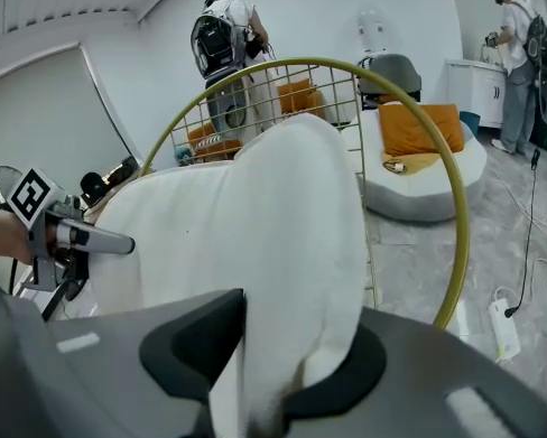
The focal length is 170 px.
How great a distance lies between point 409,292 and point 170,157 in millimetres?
3232

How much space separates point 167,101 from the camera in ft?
6.890

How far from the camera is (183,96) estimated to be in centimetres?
217.0

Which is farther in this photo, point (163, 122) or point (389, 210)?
point (163, 122)

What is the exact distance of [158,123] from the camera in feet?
6.939

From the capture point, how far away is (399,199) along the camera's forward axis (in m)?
0.708

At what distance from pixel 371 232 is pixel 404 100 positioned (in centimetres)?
76.8

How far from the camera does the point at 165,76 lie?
1.904 metres

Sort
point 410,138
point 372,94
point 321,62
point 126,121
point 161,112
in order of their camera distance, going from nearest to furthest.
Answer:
point 321,62 < point 410,138 < point 372,94 < point 126,121 < point 161,112

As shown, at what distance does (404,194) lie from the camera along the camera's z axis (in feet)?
2.263

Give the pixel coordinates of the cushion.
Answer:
[239,219]

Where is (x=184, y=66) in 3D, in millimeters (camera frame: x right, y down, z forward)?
(-1339, -2312, 1808)

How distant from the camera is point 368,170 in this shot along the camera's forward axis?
0.824m

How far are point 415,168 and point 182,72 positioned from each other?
317.1 centimetres

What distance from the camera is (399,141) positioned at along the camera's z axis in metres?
0.856

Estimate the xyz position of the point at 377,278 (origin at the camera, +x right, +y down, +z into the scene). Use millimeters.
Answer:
(438, 254, 643)

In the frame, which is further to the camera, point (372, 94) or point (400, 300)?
point (372, 94)

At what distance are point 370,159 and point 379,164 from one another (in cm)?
5.9
